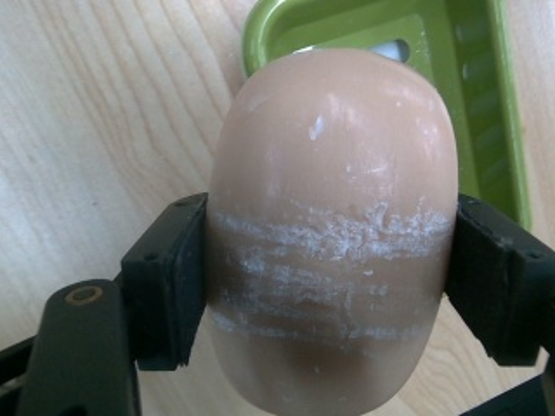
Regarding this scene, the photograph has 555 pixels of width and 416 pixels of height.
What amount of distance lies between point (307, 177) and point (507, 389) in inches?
9.42

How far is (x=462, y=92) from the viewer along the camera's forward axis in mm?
148

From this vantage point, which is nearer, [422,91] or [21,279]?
[422,91]

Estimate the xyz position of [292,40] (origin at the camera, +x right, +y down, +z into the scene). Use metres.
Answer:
(0.006, -0.065, 0.145)

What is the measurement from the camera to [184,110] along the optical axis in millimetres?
158

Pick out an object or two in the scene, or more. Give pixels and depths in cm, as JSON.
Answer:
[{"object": "green soap dish", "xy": [474, 96], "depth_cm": 14.0}, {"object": "pinkish-tan soap bar", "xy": [330, 226], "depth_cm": 6.6}]

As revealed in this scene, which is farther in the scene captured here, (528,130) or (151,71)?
(528,130)

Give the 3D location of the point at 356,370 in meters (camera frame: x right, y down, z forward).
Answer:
(0.016, 0.032, 0.074)

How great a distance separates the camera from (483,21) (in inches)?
4.78

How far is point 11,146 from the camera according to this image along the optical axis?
15.4 centimetres

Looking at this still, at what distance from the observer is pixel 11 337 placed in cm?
17.2

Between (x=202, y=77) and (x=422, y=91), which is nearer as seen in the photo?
(x=422, y=91)

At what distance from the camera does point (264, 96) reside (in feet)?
0.23

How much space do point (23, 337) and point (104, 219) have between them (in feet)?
0.21

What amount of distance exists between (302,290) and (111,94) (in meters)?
0.12

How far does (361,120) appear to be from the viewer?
6.5 cm

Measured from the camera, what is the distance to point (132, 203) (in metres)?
0.17

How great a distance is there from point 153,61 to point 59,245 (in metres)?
0.09
